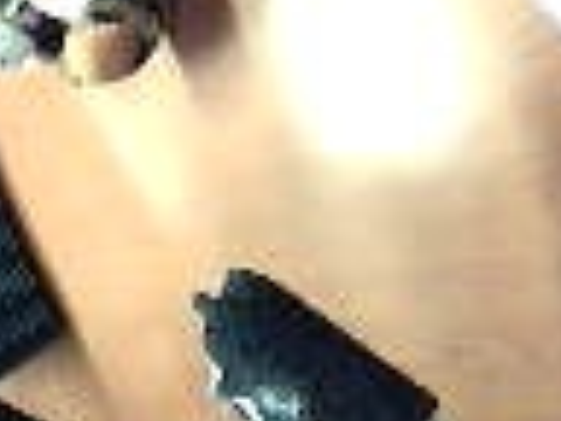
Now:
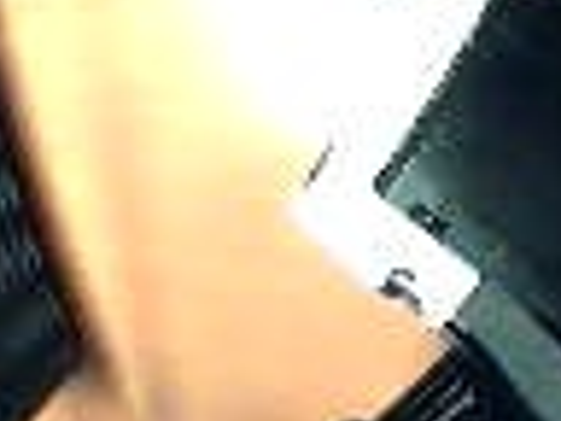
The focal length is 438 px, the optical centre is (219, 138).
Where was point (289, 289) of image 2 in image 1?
[110, 193]
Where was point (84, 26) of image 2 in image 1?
[2, 81]
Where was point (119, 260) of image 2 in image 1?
[48, 221]
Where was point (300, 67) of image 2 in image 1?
hidden
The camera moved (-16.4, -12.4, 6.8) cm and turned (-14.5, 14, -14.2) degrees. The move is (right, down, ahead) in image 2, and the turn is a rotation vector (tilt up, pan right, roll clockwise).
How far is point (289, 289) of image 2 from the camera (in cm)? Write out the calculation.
Match in image 1: (110, 193)
Lens distortion: small
With the camera's turn undone = (110, 193) rotated by (14.5, -14, 14.2) degrees = (-12, 36)
Shift in x = -12 − 289 = -301 px
Pixels from centre = -12 − 219 = -231 px
Depth = (focal length × move right − pixels from centre × move ahead) / shift = (438 × (-16.4) − (-231) × 6.8) / (-301) = (-7183.2 − (-1570.8)) / (-301) = -5612.4 / (-301) = 18.6 cm
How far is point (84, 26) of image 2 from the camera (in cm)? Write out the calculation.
Match in image 1: (2, 81)
Lens distortion: too large to triangulate
Depth by eye ≈ 19.1 cm
